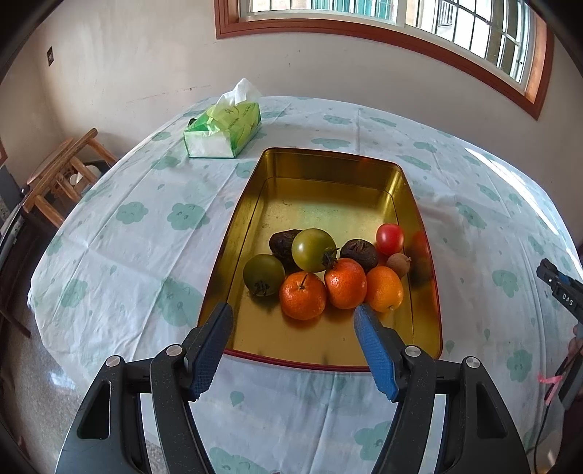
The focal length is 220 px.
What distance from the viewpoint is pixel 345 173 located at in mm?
274

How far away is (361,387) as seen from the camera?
15.2 centimetres

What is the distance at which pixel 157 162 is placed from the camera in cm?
34.1

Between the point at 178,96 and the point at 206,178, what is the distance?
3.319ft

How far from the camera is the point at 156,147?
0.38m

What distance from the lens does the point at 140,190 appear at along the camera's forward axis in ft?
0.96

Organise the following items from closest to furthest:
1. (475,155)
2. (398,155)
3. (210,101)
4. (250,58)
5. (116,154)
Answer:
1. (398,155)
2. (475,155)
3. (210,101)
4. (250,58)
5. (116,154)

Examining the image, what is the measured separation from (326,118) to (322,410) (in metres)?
0.51

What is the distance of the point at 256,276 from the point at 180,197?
187 mm

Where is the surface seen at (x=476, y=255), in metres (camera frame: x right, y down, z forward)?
(0.249, 0.011, 0.228)

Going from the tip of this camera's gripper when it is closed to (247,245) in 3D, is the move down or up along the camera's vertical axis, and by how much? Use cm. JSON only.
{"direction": "up", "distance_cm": 3.6}

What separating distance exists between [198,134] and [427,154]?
1.420ft

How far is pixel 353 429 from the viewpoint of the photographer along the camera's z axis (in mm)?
130

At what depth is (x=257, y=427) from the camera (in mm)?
132

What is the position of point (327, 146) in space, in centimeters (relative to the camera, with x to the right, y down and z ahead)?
(6.1, -17.4, 35.7)

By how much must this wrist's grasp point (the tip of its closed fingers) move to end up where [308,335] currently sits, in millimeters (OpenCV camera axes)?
(14, 40, 48)

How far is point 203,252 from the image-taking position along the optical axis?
0.23 metres

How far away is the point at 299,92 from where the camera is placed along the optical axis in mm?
791

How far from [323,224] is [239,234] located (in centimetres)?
9.4

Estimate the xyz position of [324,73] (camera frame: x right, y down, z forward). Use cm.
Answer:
(12.8, -70.0, 70.0)

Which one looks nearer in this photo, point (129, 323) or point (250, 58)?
point (129, 323)

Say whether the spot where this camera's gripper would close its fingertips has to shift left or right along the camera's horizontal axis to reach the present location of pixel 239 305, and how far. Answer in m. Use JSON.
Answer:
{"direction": "left", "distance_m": 0.047}

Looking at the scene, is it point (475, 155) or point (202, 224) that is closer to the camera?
point (202, 224)

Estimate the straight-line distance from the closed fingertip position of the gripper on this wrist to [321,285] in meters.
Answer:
0.05

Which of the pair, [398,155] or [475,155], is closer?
[398,155]

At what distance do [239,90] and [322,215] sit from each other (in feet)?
0.84

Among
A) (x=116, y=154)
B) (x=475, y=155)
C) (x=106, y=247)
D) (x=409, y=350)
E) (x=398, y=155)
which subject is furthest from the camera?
(x=116, y=154)
